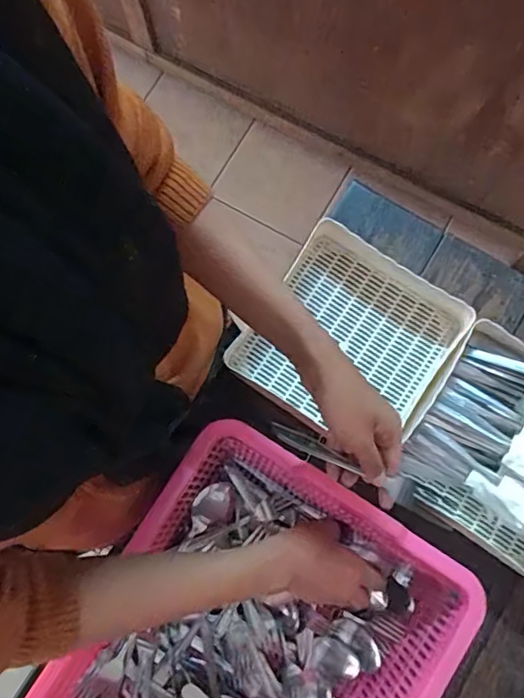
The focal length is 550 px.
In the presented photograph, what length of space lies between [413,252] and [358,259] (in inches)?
2.93

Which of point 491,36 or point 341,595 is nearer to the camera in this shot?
point 341,595

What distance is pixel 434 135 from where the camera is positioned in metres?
1.18

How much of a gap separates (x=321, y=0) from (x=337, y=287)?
65.8 centimetres

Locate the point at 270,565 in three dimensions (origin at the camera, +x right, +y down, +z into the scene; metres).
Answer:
(0.008, 0.187, 0.471)

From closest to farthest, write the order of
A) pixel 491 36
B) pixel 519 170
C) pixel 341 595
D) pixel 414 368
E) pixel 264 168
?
pixel 341 595
pixel 414 368
pixel 491 36
pixel 519 170
pixel 264 168

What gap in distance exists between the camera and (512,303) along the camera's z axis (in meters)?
0.67

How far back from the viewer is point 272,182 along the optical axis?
1.51 meters

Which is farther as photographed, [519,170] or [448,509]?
[519,170]

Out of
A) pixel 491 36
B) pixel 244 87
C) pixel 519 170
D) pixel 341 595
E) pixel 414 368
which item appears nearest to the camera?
pixel 341 595

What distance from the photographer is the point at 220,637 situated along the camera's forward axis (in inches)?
23.02

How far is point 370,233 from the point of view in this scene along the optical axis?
70.6 cm

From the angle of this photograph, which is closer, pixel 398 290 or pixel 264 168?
pixel 398 290

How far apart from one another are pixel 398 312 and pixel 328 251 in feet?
0.39

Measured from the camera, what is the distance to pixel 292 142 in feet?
4.60

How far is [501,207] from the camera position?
4.023 feet

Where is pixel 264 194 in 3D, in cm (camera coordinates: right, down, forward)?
(0.8, -43.8, 154.4)

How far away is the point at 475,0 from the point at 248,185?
78.5cm

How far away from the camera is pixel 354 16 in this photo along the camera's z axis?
1.02 m

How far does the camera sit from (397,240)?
69.7 cm

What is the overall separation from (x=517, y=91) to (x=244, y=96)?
25.31 inches

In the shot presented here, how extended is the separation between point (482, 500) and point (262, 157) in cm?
112.9

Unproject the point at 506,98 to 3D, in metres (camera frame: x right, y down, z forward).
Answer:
(0.449, -0.460, 1.001)
